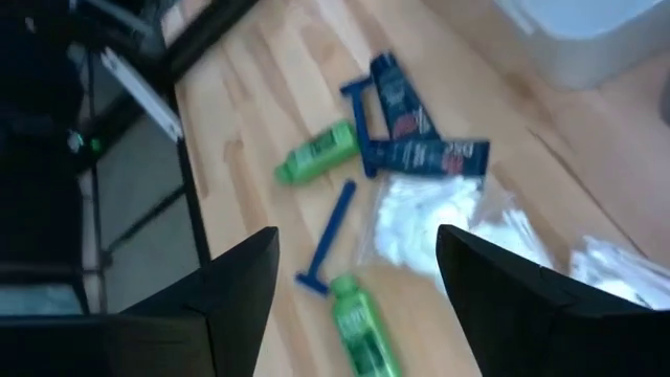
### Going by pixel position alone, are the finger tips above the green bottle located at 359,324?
yes

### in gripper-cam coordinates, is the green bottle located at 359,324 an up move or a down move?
down

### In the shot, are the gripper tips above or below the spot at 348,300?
above

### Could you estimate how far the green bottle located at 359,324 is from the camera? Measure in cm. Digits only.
28.0

